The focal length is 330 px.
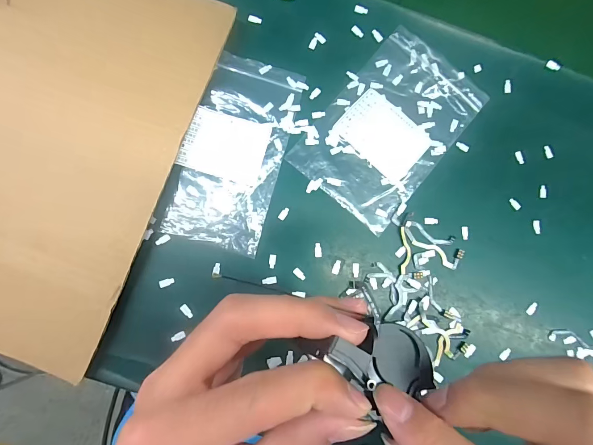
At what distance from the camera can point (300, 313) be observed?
0.124m

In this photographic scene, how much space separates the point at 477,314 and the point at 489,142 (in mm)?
145

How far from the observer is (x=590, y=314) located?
0.268 metres

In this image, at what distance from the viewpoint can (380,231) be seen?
264 millimetres

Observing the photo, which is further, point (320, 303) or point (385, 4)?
point (385, 4)

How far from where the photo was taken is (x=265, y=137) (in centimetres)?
26.2

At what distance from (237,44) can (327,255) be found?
0.627ft

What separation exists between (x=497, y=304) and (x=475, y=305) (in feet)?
0.063

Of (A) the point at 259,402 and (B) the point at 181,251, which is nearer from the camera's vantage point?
(A) the point at 259,402

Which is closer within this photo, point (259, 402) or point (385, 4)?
point (259, 402)

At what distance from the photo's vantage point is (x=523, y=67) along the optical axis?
0.280m

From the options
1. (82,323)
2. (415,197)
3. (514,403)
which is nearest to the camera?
(514,403)

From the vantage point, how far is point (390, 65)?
27.9cm

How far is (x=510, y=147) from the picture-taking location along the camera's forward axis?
11.03 inches

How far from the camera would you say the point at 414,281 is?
259mm

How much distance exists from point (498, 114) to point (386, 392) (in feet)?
0.857

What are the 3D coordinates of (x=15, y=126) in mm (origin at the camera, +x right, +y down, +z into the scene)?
(-221, -75, 256)

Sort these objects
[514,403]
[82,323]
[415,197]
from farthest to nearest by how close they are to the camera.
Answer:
1. [415,197]
2. [82,323]
3. [514,403]

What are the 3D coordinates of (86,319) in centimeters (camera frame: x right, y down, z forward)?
(-14.7, 6.8, 22.8)

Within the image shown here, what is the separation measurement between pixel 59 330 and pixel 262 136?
8.00 inches

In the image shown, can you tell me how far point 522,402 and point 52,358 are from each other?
10.72 inches

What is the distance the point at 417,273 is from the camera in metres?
0.261

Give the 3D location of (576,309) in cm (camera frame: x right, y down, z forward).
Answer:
(23.0, 7.2, 26.7)
